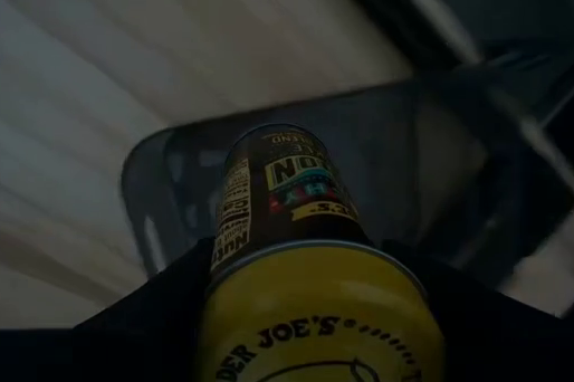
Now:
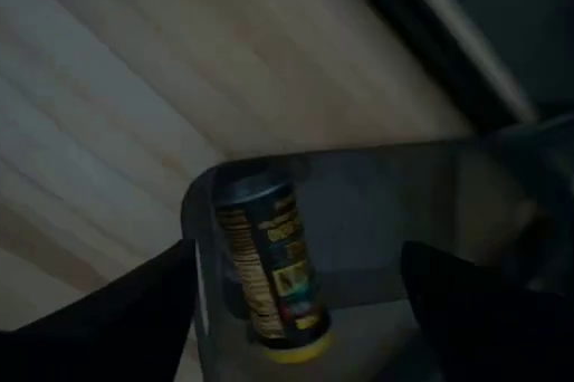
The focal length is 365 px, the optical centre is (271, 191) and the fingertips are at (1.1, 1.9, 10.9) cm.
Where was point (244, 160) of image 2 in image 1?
[191, 124]
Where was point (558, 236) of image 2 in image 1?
[511, 176]
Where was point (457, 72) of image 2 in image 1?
[395, 10]
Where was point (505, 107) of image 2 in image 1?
[449, 47]
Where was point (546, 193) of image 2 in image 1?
[493, 131]
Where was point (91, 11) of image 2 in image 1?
out of view
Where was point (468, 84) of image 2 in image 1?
[408, 23]
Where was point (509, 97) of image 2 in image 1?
[453, 37]
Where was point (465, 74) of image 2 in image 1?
[404, 12]
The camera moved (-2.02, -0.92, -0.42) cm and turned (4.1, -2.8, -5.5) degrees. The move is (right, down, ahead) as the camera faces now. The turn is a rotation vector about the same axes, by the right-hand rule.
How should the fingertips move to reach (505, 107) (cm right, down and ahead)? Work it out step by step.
Match in image 1: (449, 47)
Lens distortion: small
With the camera's turn undone = (449, 47) rotated by (-4.1, 2.8, 5.5) degrees = (479, 91)
Shift in x = 479 − 505 = -26 px
Pixels from centre = 479 − 271 = 208 px
Depth = (focal length × move right − pixels from centre × move ahead) / shift = (365 × (-2.02) − 208 × (-0.42)) / (-26) = (-737.3 − (-87.36)) / (-26) = -649.94 / (-26) = 25.0 cm
Right of the camera ≈ 16.2 cm
Down from the camera ≈ -5.8 cm
From the fingertips = (right, down, depth) − fingertips = (16.2, -5.8, 25.0) − (1.1, 1.9, 10.9) = (15.1, -7.7, 14.1) cm
Would the fingertips close on that exact spot? no
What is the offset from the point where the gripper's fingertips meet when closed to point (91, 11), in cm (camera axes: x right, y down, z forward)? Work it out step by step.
Match in image 1: out of view, so can't triangulate
Estimated depth ≈ 20.8 cm
Right of the camera ≈ -10.4 cm
Down from the camera ≈ -10.4 cm
From the fingertips = (right, down, depth) − fingertips = (-10.4, -10.4, 20.8) − (1.1, 1.9, 10.9) = (-11.5, -12.3, 9.9) cm
Would the fingertips close on that exact spot? no
